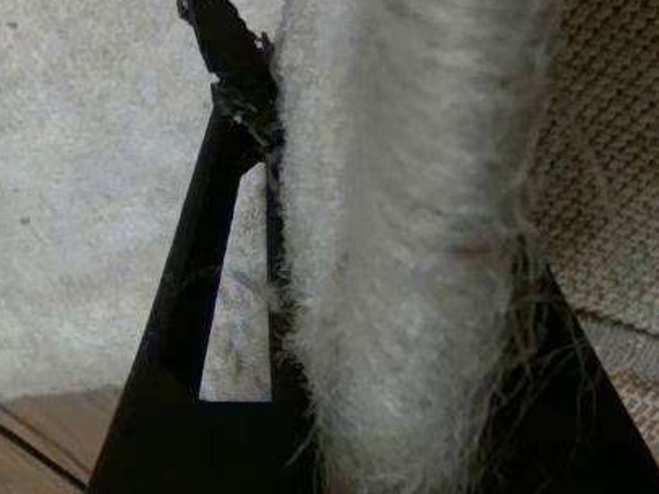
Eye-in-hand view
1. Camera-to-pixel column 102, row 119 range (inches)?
About 19.0 inches.
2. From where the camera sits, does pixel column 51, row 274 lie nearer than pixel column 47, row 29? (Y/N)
N
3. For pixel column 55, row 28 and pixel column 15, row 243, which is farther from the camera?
Pixel column 15, row 243 is more distant.
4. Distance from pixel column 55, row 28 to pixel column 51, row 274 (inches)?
7.5 inches
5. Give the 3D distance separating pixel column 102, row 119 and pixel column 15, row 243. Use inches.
I get 5.3 inches.
